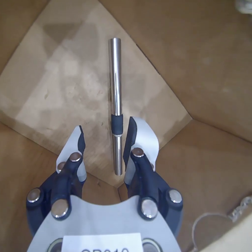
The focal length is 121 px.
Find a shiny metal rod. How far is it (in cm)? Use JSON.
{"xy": [115, 85], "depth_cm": 17.6}
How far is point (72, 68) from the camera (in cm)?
17.1
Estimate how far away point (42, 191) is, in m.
0.073
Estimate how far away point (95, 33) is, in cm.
15.9
